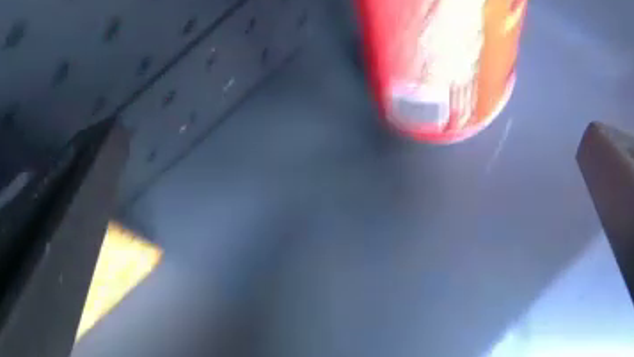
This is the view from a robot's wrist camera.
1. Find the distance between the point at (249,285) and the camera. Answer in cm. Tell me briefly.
Along the camera's viewing axis, the point at (249,285) is 26.1 cm out.
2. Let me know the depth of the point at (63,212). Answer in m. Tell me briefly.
The range from the camera to the point at (63,212) is 0.095 m.
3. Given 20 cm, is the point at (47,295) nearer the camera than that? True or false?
True.
